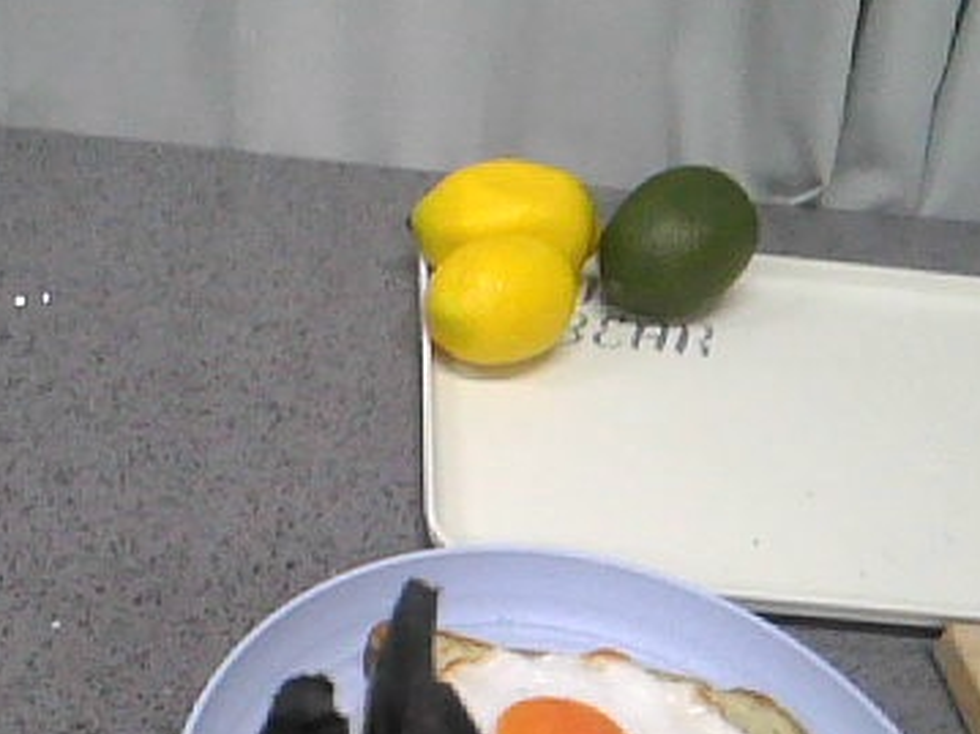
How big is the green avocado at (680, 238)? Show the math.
Physical size: about 8.0 cm
Endpoints: (613, 306), (736, 182)
Size in pixels = sqrt((736 - 613)^2 + (306 - 182)^2) = 175 px
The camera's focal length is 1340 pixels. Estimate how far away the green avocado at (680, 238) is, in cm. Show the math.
Distance from the camera = focal length * physical size / size in pixels = 1340 * 8.0 / 175 = 61.3 cm
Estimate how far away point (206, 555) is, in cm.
48.4
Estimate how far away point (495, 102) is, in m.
0.744
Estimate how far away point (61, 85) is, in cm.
73.1
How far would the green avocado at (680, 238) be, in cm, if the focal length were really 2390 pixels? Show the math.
Distance from the camera = focal length * physical size / size in pixels = 2390 * 8.0 / 175 = 109.3 cm
